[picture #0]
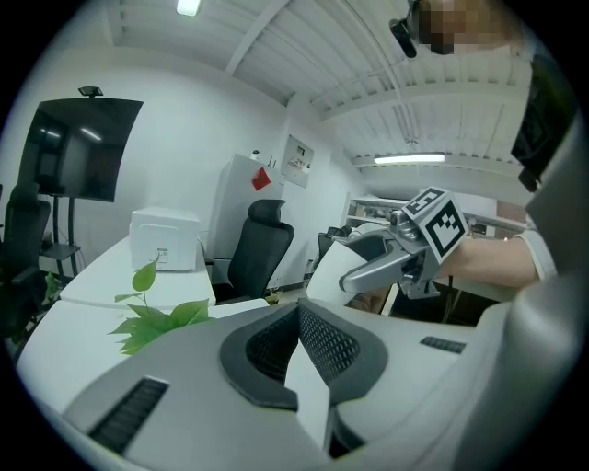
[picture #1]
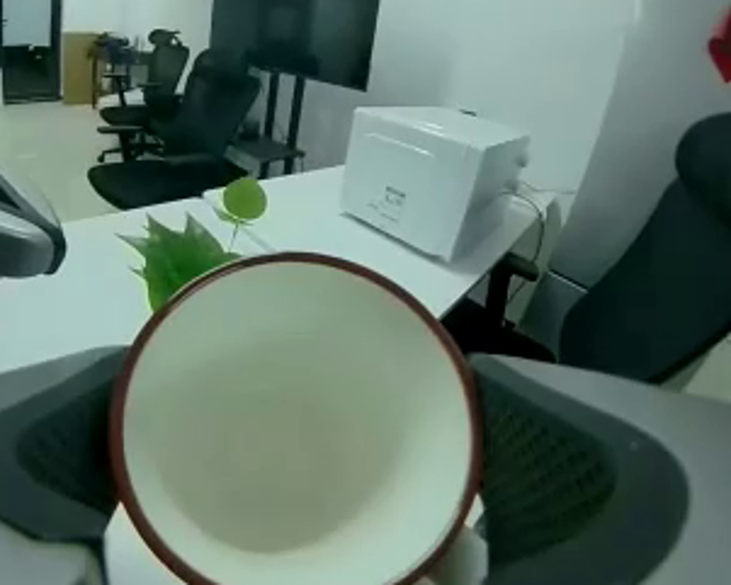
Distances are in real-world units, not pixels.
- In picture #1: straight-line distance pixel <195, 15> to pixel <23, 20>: 278 centimetres
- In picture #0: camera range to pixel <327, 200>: 246 centimetres
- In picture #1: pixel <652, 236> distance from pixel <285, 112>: 188 centimetres
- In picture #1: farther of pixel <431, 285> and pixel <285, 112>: pixel <285, 112>
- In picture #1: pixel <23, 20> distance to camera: 237 centimetres
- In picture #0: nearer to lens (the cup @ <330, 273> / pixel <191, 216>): the cup @ <330, 273>
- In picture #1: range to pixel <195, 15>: 221 centimetres
